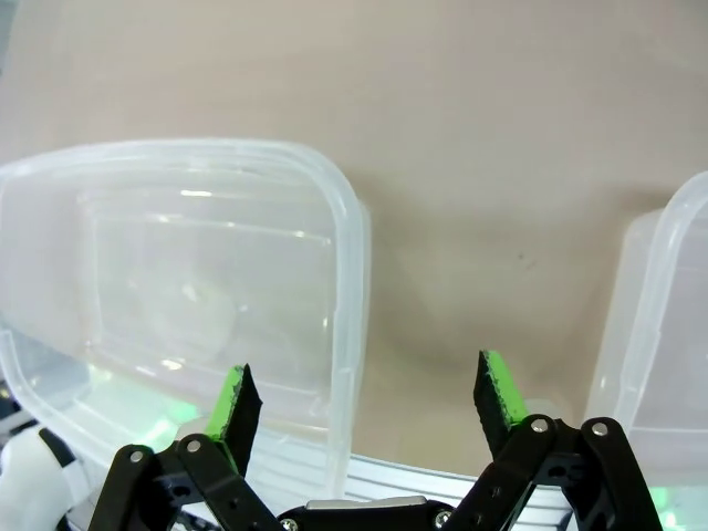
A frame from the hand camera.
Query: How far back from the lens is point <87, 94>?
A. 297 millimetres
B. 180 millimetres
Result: A. 297 millimetres
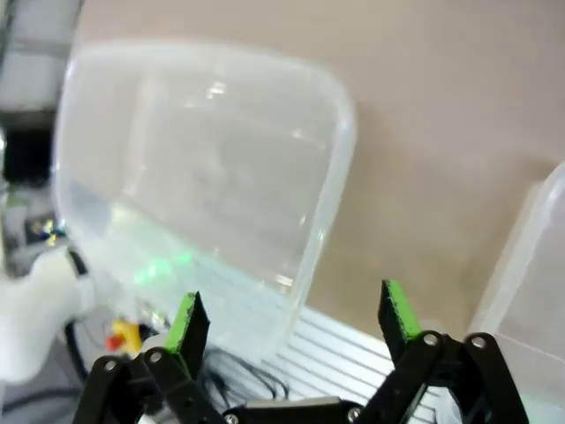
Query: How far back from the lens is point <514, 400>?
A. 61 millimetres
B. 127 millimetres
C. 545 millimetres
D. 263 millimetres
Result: A. 61 millimetres
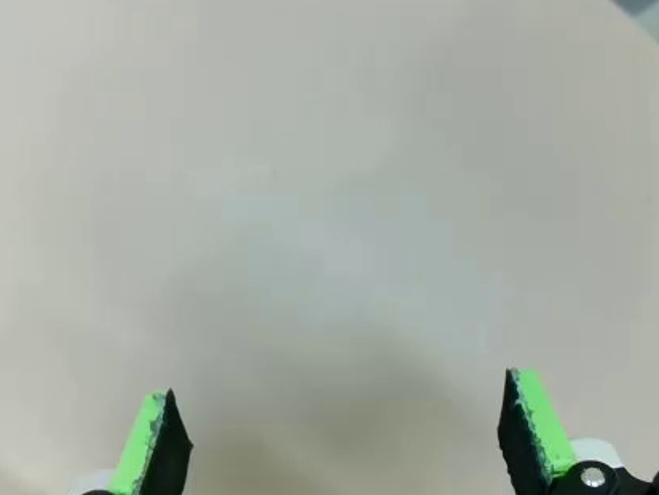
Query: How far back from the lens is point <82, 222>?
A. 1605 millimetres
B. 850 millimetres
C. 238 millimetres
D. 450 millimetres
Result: C. 238 millimetres
